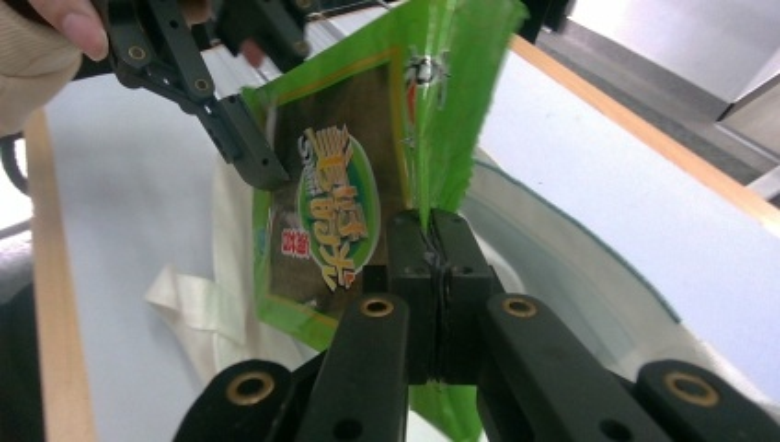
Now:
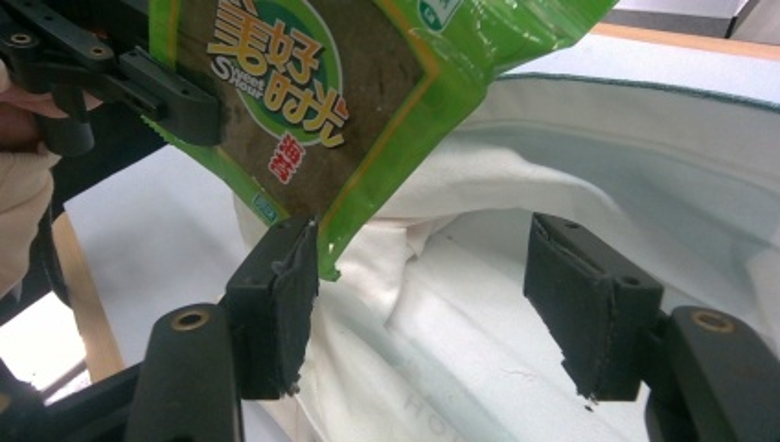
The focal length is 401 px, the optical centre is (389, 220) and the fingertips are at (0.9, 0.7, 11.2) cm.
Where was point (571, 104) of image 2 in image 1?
[520, 206]
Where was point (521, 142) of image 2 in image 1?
[478, 213]
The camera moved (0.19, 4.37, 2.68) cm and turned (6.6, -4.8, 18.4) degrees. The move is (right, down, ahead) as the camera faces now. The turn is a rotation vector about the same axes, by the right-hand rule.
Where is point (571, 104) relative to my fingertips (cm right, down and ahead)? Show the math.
In image 1: (520, 206)
Lens distortion: small
Without the rotation = (520, 206) rotated by (-6.6, 4.8, -18.4) degrees = (553, 204)
Shift in y = 204 - 104 = 100 px
Pixels from centre = 204 - 220 = -16 px
Depth = (focal length * move down - pixels from centre * move ahead) / shift = (401 * 4.37 - (-16) * 2.68) / 100 = (1752.37 - (-42.88)) / 100 = 1795.25 / 100 = 18.0 cm
Right of the camera = (x - centre x) * depth / focal length = (571 - 389) * 18.0 / 401 = 8.2 cm
Down from the camera = (y - centre y) * depth / focal length = (104 - 220) * 18.0 / 401 = -5.2 cm
Offset = (right, down, depth) - fingertips = (8.2, -5.2, 18.0) - (0.9, 0.7, 11.2) = (7.3, -5.9, 6.8) cm
Between the fingers? no
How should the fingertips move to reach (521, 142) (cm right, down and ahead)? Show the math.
In image 1: (478, 213)
Lens distortion: small
Without the rotation = (478, 213) rotated by (-6.6, 4.8, -18.4) degrees = (514, 225)
Shift in y = 225 - 142 = 83 px
Pixels from centre = 225 - 220 = 5 px
Depth = (focal length * move down - pixels from centre * move ahead) / shift = (401 * 4.37 - 5 * 2.68) / 83 = (1752.37 - 13.4) / 83 = 1738.97 / 83 = 21.0 cm
Right of the camera = (x - centre x) * depth / focal length = (521 - 389) * 21.0 / 401 = 6.9 cm
Down from the camera = (y - centre y) * depth / focal length = (142 - 220) * 21.0 / 401 = -4.1 cm
Offset = (right, down, depth) - fingertips = (6.9, -4.1, 21.0) - (0.9, 0.7, 11.2) = (6.0, -4.8, 9.8) cm
Between the fingers? no
